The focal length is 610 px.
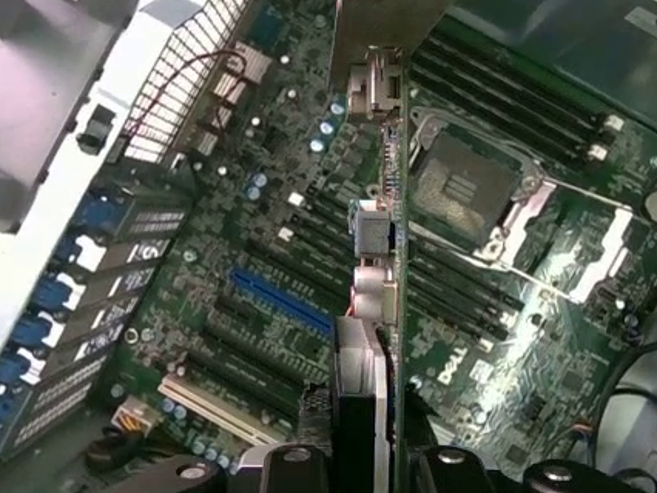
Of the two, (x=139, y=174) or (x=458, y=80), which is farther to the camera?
(x=458, y=80)

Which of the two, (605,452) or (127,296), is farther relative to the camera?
(605,452)

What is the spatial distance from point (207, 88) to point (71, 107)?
114 mm

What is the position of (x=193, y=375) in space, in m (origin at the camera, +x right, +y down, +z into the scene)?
(-0.086, 0.082, 0.392)

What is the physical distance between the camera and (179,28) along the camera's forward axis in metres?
0.24

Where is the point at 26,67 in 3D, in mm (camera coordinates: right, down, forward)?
(-203, -121, 403)

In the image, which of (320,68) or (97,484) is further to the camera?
(320,68)

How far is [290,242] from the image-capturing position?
0.39 meters

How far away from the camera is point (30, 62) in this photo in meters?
0.40

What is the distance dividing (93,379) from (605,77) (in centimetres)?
35.8

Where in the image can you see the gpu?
(370, 247)

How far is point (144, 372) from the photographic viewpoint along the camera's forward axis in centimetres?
39.6

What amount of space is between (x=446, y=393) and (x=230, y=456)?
0.471 ft

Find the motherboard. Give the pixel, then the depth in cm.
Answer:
(535, 308), 38.2 cm

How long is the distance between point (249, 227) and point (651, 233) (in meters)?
0.25

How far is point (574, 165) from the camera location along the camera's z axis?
37.3 cm

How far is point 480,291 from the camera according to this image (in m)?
0.38

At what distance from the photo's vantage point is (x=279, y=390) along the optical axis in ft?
1.28

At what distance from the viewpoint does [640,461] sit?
0.40m
